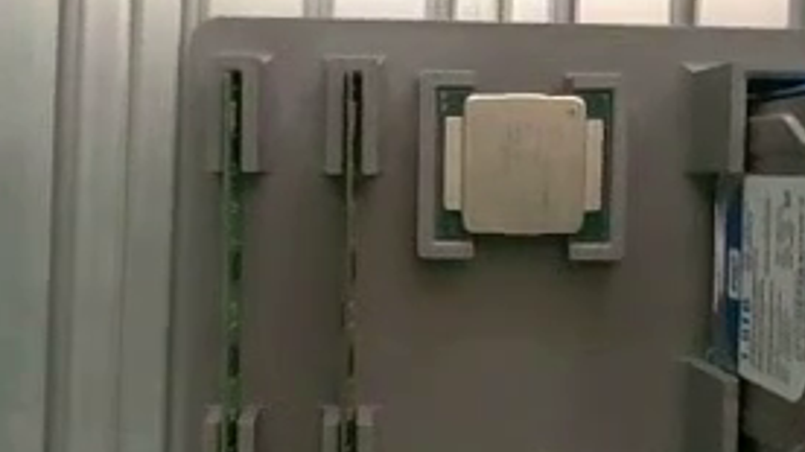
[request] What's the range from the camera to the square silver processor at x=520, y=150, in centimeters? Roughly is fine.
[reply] 36 cm.
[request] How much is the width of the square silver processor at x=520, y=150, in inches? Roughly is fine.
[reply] 2 in.
